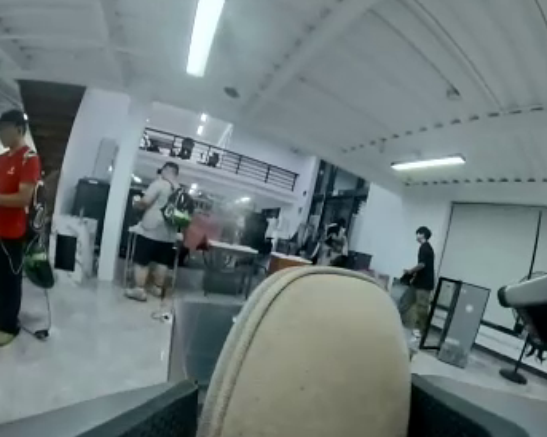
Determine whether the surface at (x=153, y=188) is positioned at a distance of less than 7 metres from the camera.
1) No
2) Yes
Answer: 2) Yes
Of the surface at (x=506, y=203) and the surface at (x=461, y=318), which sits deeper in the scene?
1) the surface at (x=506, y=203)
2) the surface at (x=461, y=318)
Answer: 1) the surface at (x=506, y=203)
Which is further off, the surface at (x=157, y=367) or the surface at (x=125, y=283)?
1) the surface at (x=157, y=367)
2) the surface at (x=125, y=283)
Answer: 2) the surface at (x=125, y=283)
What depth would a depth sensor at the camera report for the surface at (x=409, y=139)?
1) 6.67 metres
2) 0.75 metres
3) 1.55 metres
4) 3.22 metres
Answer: 4) 3.22 metres
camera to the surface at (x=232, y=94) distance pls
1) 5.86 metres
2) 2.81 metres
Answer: 2) 2.81 metres
